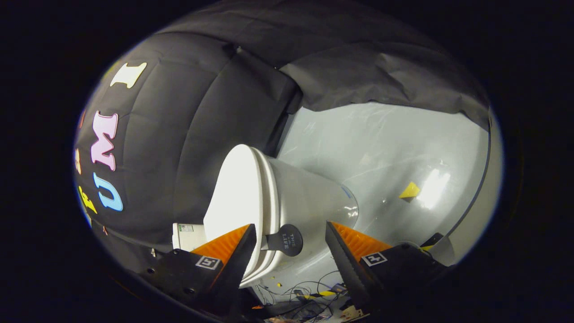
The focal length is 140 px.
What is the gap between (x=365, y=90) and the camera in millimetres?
514

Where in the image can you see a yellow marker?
[410, 191]

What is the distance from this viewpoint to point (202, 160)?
2.352ft

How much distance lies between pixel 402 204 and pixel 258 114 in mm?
862

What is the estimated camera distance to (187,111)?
0.52 metres

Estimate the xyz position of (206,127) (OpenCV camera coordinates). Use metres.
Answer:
(-0.442, -0.220, 0.641)

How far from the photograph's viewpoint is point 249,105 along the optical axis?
730 millimetres

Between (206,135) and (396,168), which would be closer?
(396,168)

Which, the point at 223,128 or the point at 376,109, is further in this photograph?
the point at 223,128

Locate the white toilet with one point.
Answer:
[313, 197]

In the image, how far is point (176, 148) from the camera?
1.878 feet

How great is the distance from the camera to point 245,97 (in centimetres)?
68.7

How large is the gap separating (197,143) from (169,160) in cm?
20.5

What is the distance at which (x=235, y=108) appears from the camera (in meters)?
0.69

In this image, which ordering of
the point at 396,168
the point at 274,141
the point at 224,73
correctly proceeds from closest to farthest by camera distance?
the point at 396,168
the point at 224,73
the point at 274,141

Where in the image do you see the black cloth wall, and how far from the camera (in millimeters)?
(189, 134), 589 millimeters

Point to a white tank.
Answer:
[185,236]

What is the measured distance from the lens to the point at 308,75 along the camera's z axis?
653 millimetres

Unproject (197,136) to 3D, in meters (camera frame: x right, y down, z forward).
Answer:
(-0.492, -0.169, 0.625)

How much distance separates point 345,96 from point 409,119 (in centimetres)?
38.7

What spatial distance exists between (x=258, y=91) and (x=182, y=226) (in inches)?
34.81
